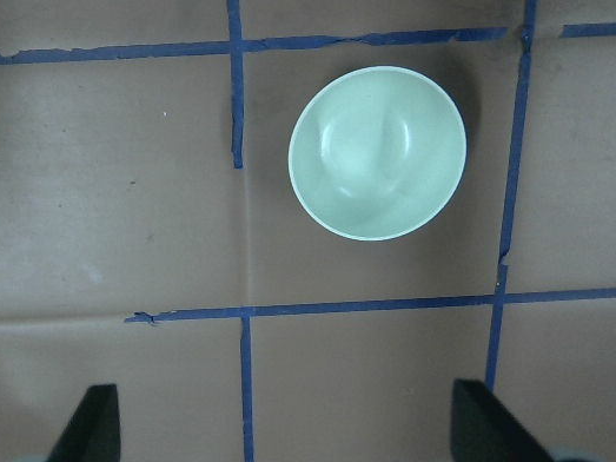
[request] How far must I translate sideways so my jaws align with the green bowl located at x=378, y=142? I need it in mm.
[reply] Looks like 102 millimetres right.
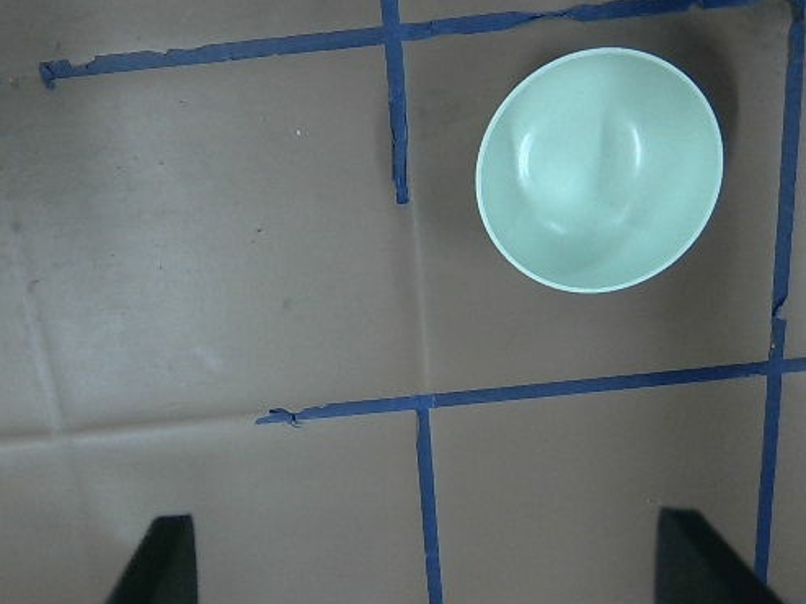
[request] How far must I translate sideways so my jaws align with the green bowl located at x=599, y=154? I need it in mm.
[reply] Looks like 128 millimetres right.
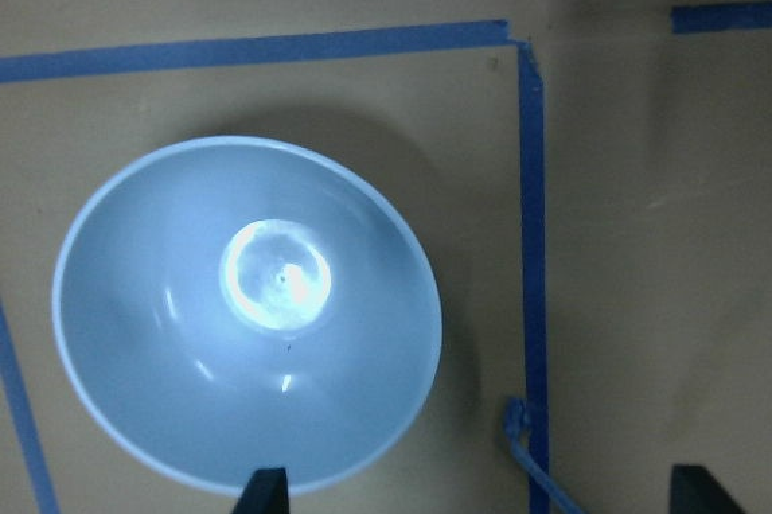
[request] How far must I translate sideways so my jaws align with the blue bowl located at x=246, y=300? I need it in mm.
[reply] Looks like 94 millimetres left.
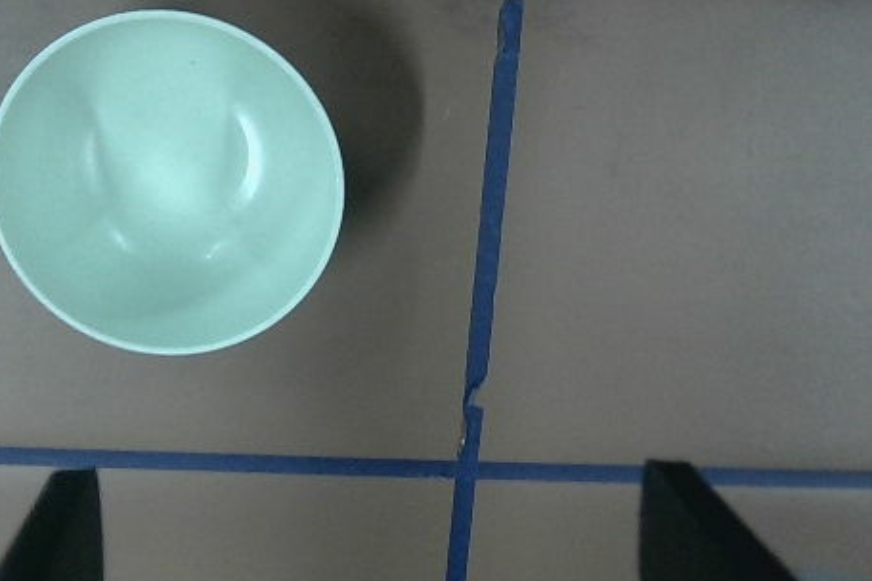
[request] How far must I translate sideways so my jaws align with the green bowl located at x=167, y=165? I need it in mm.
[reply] Looks like 70 millimetres left.
